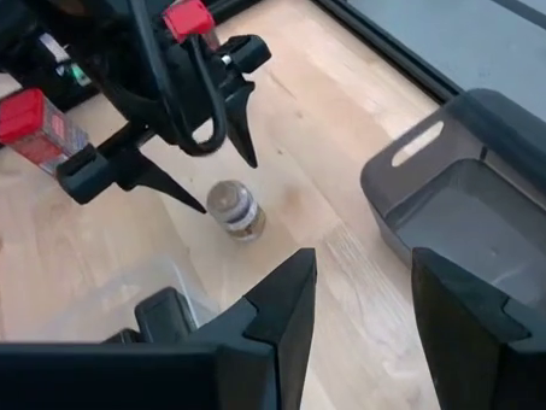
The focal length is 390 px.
### left/right distance from the fingertips to the grey bin @ (505, 217)
Report lengths in cm.
right 14.7 centimetres

### Gripper needs to go left or right to reach the small round jar @ (235, 208)?
left

